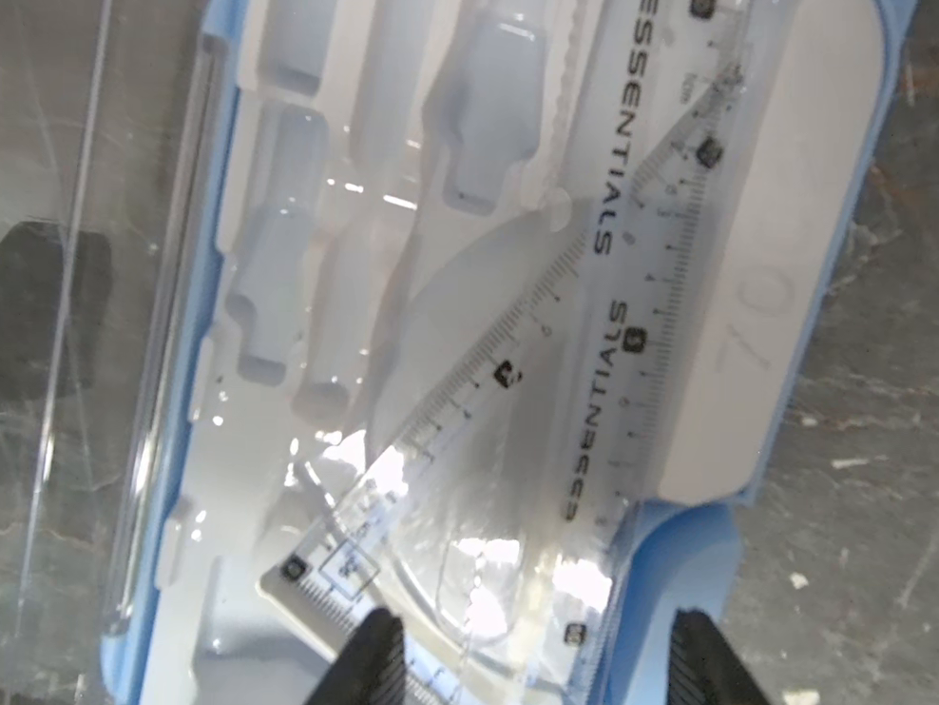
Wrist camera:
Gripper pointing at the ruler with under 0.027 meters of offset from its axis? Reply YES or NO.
YES.
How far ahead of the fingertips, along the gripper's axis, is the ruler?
0.015 meters.
